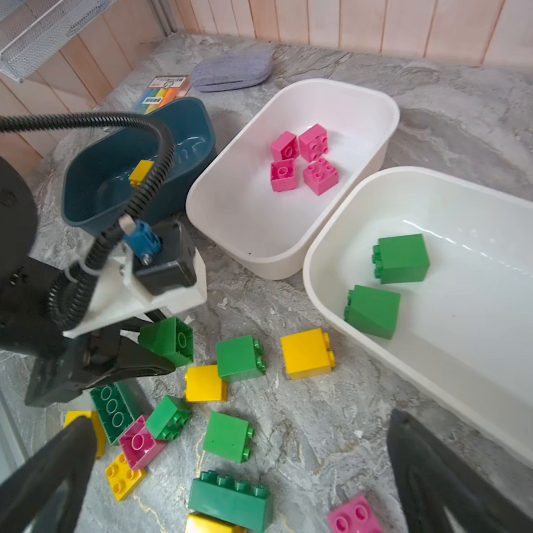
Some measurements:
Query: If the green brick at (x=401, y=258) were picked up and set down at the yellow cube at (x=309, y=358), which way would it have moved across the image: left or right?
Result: left
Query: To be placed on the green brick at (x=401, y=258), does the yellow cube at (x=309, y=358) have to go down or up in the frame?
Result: up
